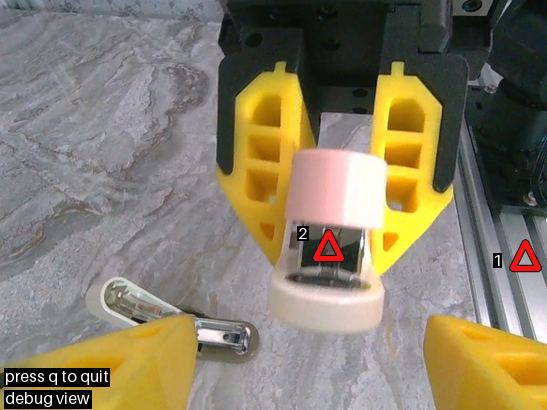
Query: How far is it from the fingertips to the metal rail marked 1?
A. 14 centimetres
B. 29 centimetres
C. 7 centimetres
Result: B.
